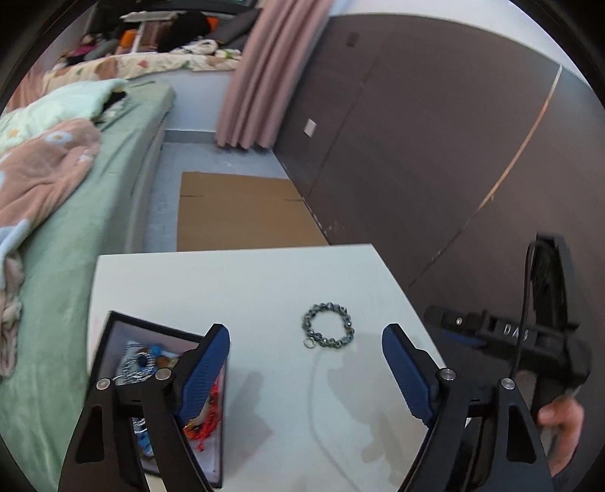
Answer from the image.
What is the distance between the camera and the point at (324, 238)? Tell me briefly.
Roughly 1.142 meters.
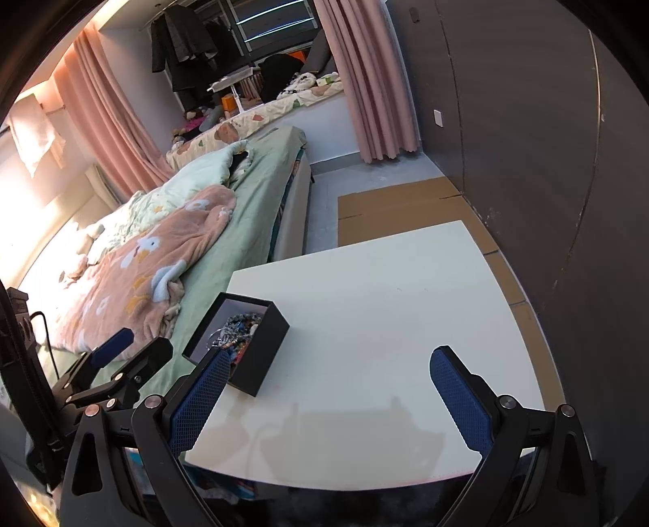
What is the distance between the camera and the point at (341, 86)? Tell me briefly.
Roughly 1.269 meters.
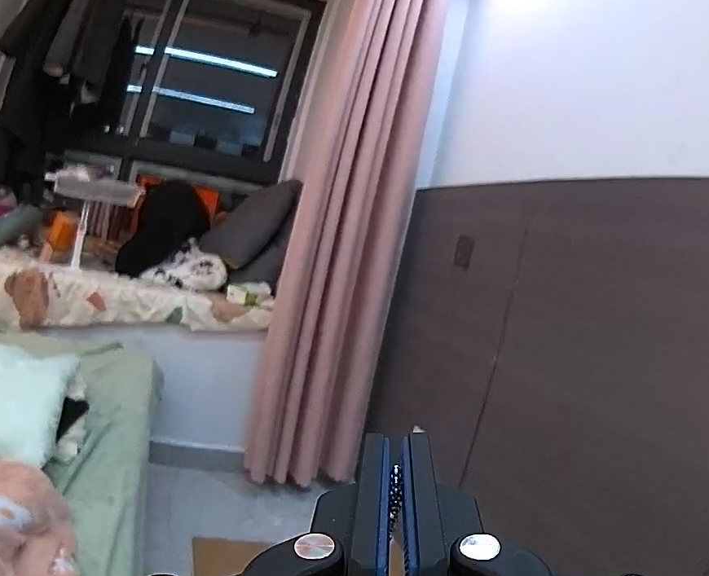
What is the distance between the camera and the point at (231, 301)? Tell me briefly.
Roughly 1.760 meters.
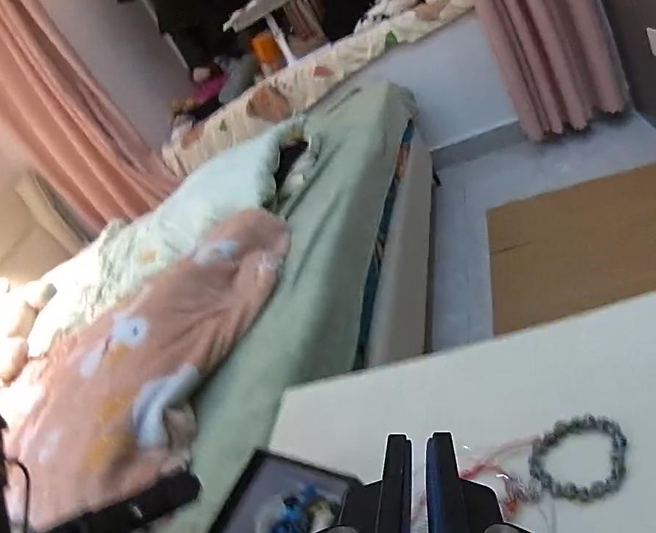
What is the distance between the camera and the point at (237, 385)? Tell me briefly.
Roughly 0.537 meters.
